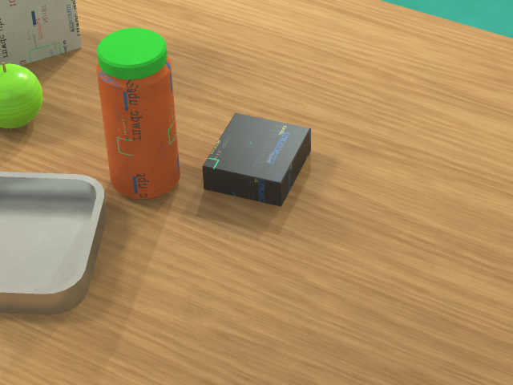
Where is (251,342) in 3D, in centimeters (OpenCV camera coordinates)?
(-0.4, 11.8, 105.7)

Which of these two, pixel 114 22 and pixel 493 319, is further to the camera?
pixel 114 22

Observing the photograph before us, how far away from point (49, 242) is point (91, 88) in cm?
22.4

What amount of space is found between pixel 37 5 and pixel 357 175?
365 mm

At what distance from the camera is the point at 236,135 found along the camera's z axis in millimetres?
1210

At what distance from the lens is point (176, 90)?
1.31 meters

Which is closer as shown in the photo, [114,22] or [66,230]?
[66,230]

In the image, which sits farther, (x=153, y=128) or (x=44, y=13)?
(x=44, y=13)

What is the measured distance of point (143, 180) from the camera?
1167mm

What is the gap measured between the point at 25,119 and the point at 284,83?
0.831 feet

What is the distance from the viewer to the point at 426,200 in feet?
3.87

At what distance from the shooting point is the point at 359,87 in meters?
1.30

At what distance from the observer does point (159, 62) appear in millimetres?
1103

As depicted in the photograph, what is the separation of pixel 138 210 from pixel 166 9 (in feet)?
1.05

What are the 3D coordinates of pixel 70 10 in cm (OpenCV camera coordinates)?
(-18.5, -18.1, 133.6)

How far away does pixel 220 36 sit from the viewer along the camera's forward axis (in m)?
1.38

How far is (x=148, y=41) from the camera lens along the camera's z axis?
1117 millimetres

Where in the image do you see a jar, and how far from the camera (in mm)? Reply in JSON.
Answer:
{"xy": [138, 112], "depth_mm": 1119}
